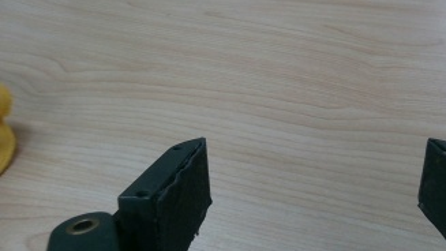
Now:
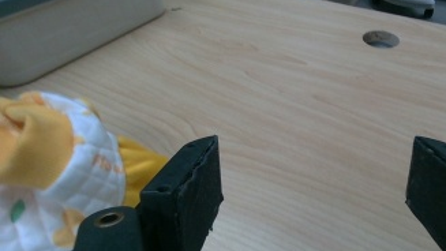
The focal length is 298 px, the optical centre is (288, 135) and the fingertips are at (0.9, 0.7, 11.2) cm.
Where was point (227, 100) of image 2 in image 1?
[104, 32]
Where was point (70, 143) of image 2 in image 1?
out of view
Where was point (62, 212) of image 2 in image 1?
out of view
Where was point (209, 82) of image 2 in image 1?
[83, 18]
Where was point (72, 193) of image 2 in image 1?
out of view
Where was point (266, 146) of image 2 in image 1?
[149, 67]
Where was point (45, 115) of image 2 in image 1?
out of view
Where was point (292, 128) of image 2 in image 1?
[180, 46]
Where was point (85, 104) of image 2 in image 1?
out of view
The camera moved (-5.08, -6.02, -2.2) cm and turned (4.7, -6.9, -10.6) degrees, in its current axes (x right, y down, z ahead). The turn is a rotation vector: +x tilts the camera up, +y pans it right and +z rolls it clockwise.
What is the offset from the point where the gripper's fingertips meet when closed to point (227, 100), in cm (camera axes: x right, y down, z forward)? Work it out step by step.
Same point in image 1: (104, 32)
Lens distortion: small
Corrected for the turn = (104, 32) rotated by (-4.7, 6.9, 10.6) degrees = (172, 38)
Disparity in y = 38 − 100 = -62 px
Pixels from centre = 38 − 135 = -97 px
Depth = (focal length × move down − pixels from centre × move ahead) ÷ disparity = (298 × (-6.02) − (-97) × (-2.2)) ÷ (-62) = (-1793.96 − 213.4) ÷ (-62) = -2007.36 ÷ (-62) = 32.4 cm
Right of the camera = (x − centre x) × depth ÷ focal length = (227 − 288) × 32.4 ÷ 298 = -6.6 cm
Down from the camera = (y − centre y) × depth ÷ focal length = (100 − 135) × 32.4 ÷ 298 = -3.8 cm
From the fingertips = (right, down, depth) − fingertips = (-6.6, -3.8, 32.4) − (0.9, 0.7, 11.2) = (-7.5, -4.5, 21.2) cm
Is that point where the fingertips would close? no
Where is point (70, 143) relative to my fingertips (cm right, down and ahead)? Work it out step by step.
Same point in image 1: out of view, so can't triangulate
Estimated depth ≈ 17.3 cm
Right of the camera = (x − centre x) × depth ÷ focal length = (70 − 288) × 17.3 ÷ 298 = -12.7 cm
Down from the camera = (y − centre y) × depth ÷ focal length = (143 − 135) × 17.3 ÷ 298 = 0.5 cm
From the fingertips = (right, down, depth) − fingertips = (-12.7, 0.5, 17.3) − (0.9, 0.7, 11.2) = (-13.6, -0.2, 6.1) cm
Is that point where the fingertips would close? no
